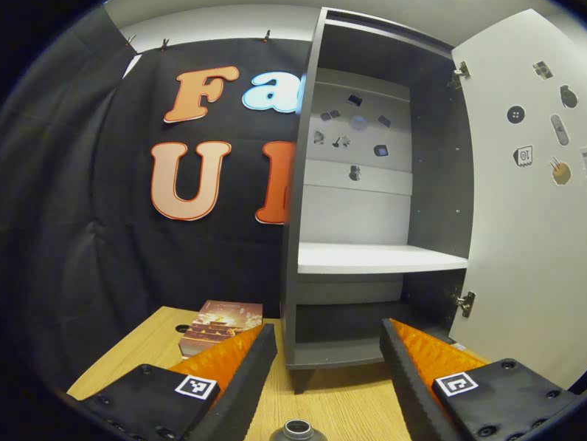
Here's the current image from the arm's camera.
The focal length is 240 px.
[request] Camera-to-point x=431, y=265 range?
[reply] 34.9 centimeters or so.
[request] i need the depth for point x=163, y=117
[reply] Close to 74.6 centimeters.
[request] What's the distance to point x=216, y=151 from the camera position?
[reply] About 76.3 centimeters from the camera.
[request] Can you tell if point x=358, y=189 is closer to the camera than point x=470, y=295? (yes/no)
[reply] No
